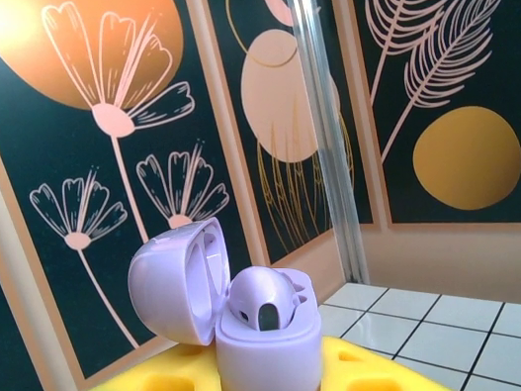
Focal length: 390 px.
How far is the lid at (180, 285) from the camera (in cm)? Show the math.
Real span ≈ 2.3 cm
Endpoints: (169, 230), (192, 344)
Span in the image = √((192 − 169)² + (344 − 230)²) = 116 px
Depth = focal length × real span ÷ span in the image = 390 × 2.3 ÷ 116 = 7.7 cm
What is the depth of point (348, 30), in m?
0.736
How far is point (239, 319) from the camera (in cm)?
7.5
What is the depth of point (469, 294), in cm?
73.7
